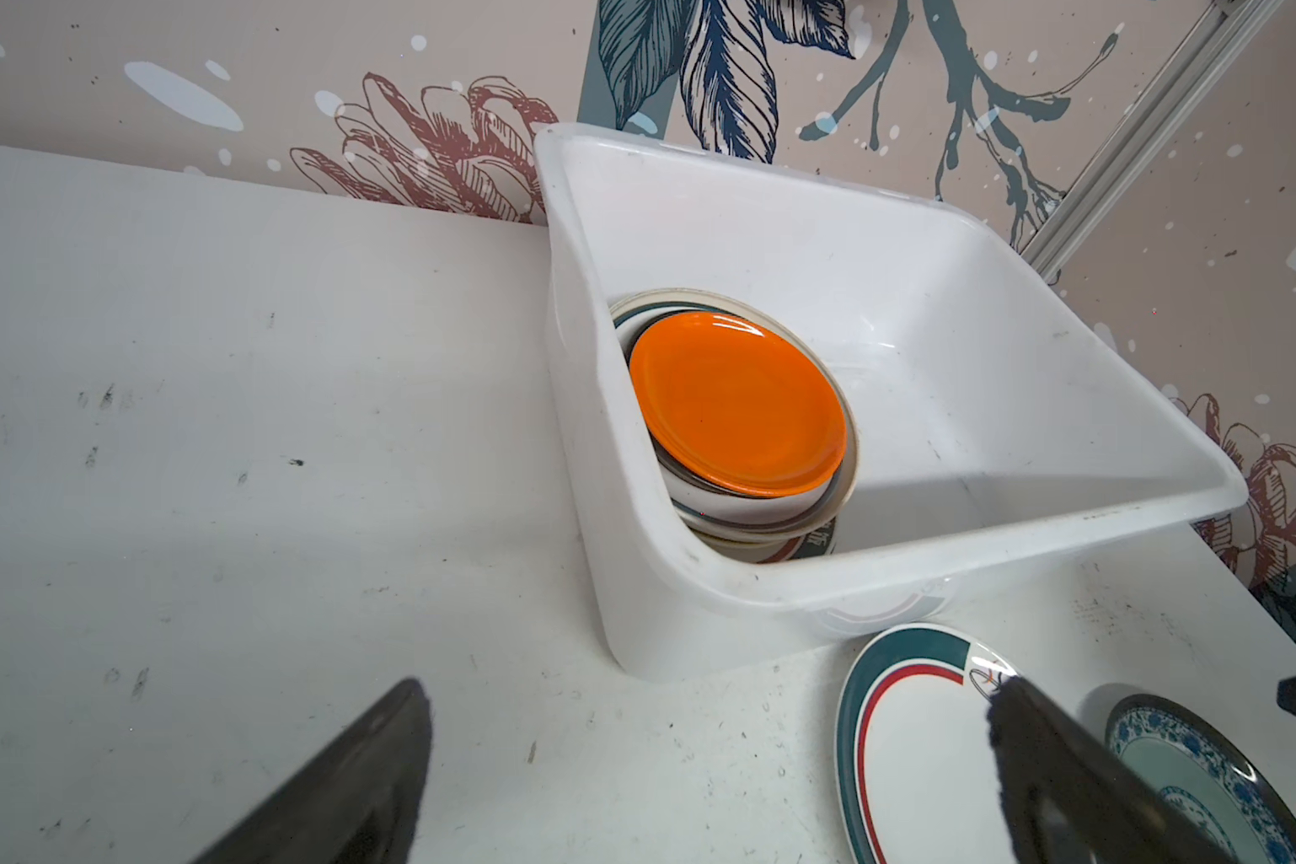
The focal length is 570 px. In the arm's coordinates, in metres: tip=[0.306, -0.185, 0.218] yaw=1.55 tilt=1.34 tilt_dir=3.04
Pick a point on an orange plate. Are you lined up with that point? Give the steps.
Orange plate: at (736, 400)
Going straight down, the gripper lands: below the image
Gap right in the image ~ 0.078 m
Gap up in the image ~ 0.246 m
Image right, in the arm's axes = (cos(yaw), sin(yaw)) = (cos(1.55), sin(1.55)) = (0.021, 1.000)
Image up, in the arm's axes = (-sin(yaw), cos(yaw)) = (-1.000, 0.021)
Move = gap right * image right + gap up * image up = 0.078 * (0.021, 1.000) + 0.246 * (-1.000, 0.021) = (-0.244, 0.083) m
Goal = tip + move = (0.306, -0.185) + (-0.244, 0.083) = (0.062, -0.102) m
Length of the move = sqrt((-0.244)**2 + 0.083**2) = 0.258 m
Lined up (within 0.02 m)? 0.258 >= 0.02, so no
